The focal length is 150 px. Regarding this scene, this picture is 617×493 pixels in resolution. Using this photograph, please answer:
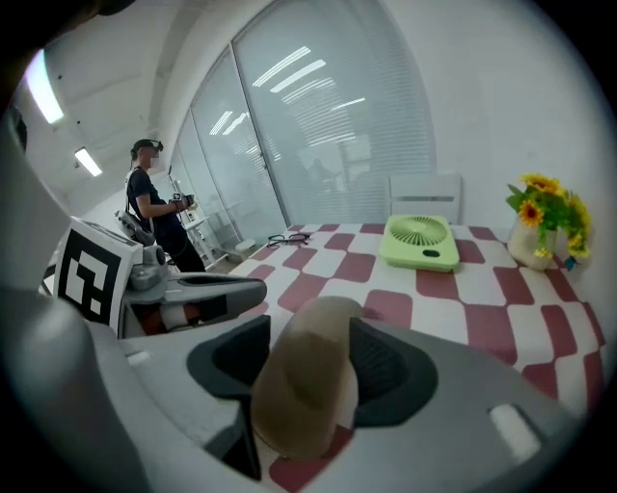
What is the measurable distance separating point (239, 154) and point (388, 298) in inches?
60.98

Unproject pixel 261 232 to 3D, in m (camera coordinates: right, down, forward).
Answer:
(-0.550, -0.158, 1.628)

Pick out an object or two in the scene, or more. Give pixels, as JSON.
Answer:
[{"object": "glasses case", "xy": [304, 386]}]

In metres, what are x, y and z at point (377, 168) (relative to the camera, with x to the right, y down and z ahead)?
(0.364, -0.414, 0.684)

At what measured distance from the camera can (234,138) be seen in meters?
1.077

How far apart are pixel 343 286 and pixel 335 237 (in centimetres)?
18.1

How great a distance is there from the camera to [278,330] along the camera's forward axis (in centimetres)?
18.8

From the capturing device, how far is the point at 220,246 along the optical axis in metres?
2.833

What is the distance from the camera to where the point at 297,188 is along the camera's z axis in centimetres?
104.5

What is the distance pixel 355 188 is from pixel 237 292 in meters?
0.858

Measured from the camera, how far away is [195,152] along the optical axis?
5.154 ft

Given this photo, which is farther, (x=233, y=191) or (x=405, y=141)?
(x=233, y=191)

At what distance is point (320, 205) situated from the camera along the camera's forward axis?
1.016 metres

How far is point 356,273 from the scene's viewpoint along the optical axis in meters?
0.246

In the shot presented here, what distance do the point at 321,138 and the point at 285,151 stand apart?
0.973 ft

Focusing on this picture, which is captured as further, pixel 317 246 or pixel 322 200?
pixel 322 200

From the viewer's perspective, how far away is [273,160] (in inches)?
39.93

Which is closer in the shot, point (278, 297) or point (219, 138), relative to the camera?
point (278, 297)
